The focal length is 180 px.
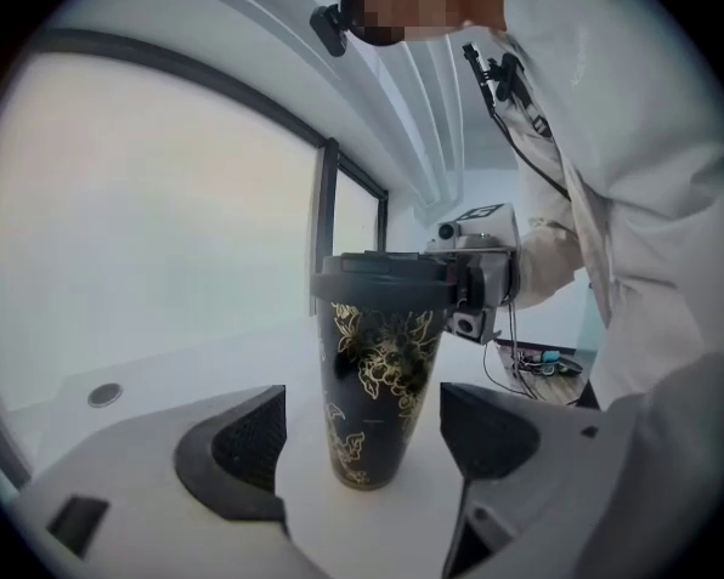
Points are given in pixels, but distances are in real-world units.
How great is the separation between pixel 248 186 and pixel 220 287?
0.467 m

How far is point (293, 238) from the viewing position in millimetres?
959

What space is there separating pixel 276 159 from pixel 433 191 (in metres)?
1.954

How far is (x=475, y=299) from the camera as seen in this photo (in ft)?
0.388

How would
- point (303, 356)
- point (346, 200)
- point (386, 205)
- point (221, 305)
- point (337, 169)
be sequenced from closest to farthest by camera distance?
point (303, 356) < point (221, 305) < point (337, 169) < point (346, 200) < point (386, 205)

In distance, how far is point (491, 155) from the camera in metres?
2.005

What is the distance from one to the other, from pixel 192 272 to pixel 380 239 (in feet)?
5.245

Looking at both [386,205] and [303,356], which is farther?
[386,205]

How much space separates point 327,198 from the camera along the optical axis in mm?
1056

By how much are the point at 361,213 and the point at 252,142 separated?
100.8 centimetres

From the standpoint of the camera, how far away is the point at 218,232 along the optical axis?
61.3cm

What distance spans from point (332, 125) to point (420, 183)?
1390 mm

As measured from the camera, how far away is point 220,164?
22.06 inches

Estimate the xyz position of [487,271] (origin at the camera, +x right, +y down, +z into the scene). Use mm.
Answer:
(90, -13, 116)

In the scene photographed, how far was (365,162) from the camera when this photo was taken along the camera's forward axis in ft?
4.179

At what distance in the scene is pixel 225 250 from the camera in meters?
0.650

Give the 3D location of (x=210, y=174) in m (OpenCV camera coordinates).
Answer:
(-0.602, -0.466, 0.538)

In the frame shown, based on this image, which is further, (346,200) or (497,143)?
(497,143)

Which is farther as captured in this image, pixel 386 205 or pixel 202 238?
pixel 386 205

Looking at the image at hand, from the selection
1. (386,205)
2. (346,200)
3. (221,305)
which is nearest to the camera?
(221,305)

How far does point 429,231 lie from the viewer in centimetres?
250.6

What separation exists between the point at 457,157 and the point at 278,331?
6.248 ft

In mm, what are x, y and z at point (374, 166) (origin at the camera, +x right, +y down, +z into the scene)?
(104, -1008, 1342)
